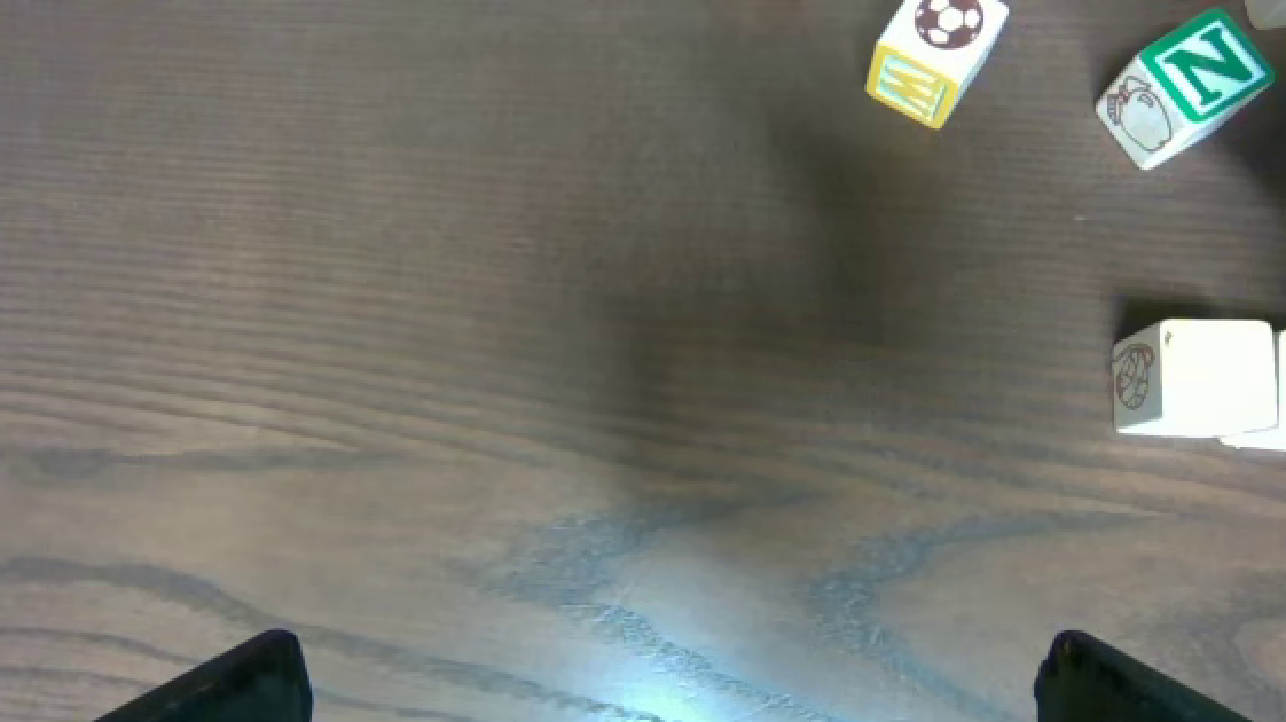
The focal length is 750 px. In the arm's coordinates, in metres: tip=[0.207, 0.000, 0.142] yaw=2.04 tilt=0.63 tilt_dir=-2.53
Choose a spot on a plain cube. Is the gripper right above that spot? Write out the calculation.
Plain cube: at (1193, 365)
Spot straight below the gripper: (708, 593)
Gap right in the image ≈ 0.138 m
Gap up in the image ≈ 0.068 m
Image right, in the arm's axes = (cos(yaw), sin(yaw)) = (cos(2.04), sin(2.04)) = (-0.452, 0.892)
Image up, in the arm's axes = (-sin(yaw), cos(yaw)) = (-0.892, -0.452)
Move = gap right × image right + gap up × image up = 0.138 × (-0.452, 0.892) + 0.068 × (-0.892, -0.452) = (-0.123, 0.092) m
Target = tip + move = (0.207, 0.000) + (-0.123, 0.092) = (0.084, 0.092) m
Length of the move = √((-0.123)² + 0.092²) = 0.154 m
Lined up (within 0.02 m)? 0.154 ≥ 0.02, so no
